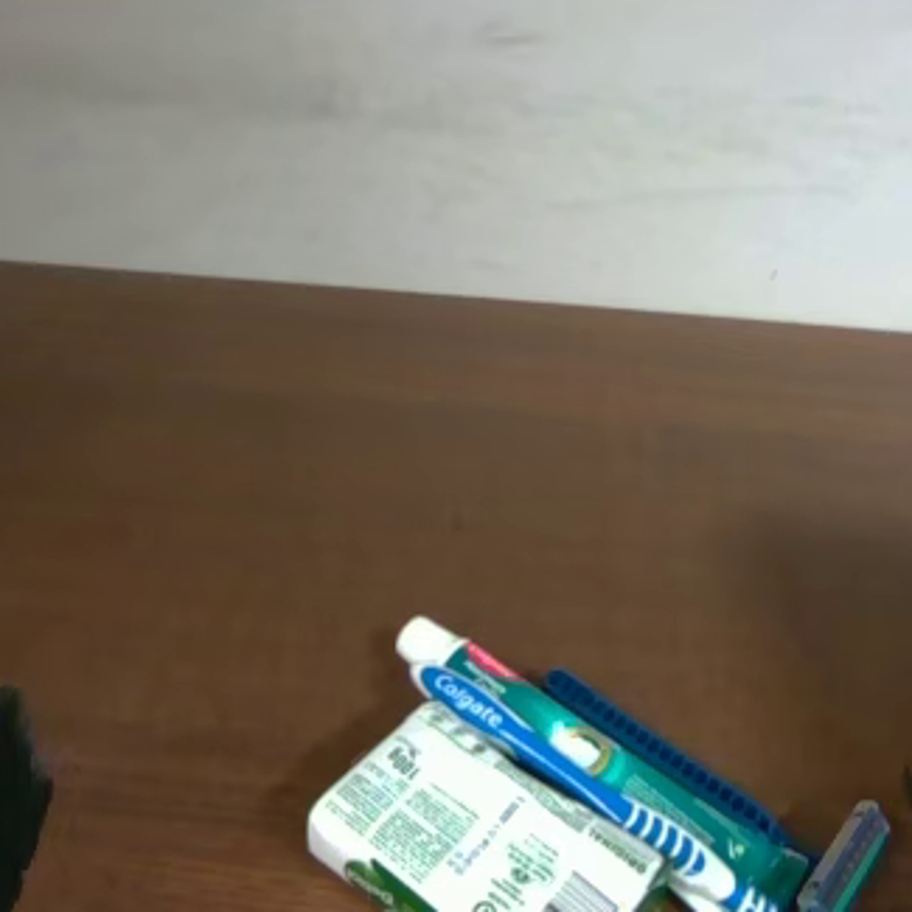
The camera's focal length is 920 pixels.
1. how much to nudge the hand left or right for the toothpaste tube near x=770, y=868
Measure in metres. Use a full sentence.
In the left-right direction, the toothpaste tube near x=770, y=868 is displaced from the claw by 0.081 m right.
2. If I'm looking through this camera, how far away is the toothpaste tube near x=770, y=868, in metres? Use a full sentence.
Relative to the camera, the toothpaste tube near x=770, y=868 sits at a depth of 0.259 m.
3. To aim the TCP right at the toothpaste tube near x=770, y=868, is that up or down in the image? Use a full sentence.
In my own camera frame, to point at the toothpaste tube near x=770, y=868 I have to go down.
